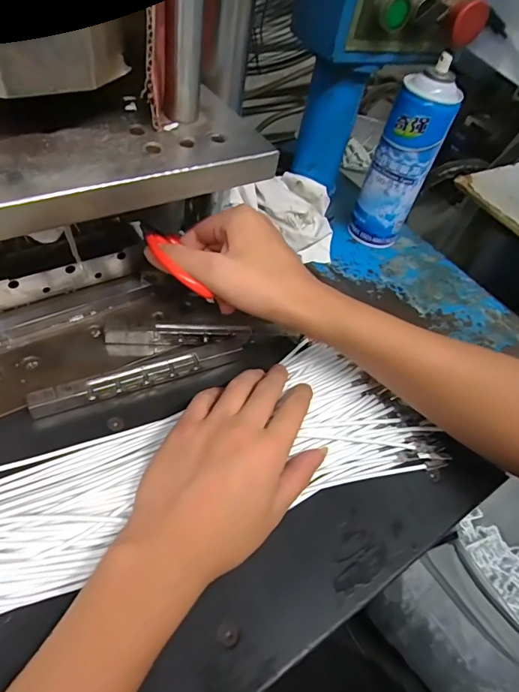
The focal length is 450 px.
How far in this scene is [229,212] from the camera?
13.80 inches

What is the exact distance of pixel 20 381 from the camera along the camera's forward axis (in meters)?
0.38

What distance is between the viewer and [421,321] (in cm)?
50.6

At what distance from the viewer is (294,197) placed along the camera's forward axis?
0.53m

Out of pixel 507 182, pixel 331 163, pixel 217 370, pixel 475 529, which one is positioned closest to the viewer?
pixel 217 370

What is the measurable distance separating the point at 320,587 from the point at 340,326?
0.18m

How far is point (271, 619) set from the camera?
29.6 cm

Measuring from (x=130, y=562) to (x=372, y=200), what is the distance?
459 mm

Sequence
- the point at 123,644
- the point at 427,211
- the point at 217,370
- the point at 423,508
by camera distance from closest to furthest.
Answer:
the point at 123,644
the point at 423,508
the point at 217,370
the point at 427,211

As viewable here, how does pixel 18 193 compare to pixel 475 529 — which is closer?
pixel 18 193

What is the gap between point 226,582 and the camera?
0.989 feet

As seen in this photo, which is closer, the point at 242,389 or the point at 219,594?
the point at 219,594

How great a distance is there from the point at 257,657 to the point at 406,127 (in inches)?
18.78

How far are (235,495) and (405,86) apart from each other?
0.42 metres

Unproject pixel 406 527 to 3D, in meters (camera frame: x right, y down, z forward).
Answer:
(0.114, 0.140, 0.349)

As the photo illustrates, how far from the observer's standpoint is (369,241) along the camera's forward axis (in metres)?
0.57

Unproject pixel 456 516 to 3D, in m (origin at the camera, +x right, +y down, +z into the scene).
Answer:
(0.161, 0.139, 0.368)

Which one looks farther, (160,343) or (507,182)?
(507,182)

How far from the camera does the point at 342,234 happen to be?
0.57m

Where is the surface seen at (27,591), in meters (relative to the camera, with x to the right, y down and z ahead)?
(-0.138, 0.146, 0.267)

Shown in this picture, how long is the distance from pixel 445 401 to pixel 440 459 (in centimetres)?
7.6

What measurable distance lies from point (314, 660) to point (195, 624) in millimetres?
249

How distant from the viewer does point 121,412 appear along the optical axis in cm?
37.6
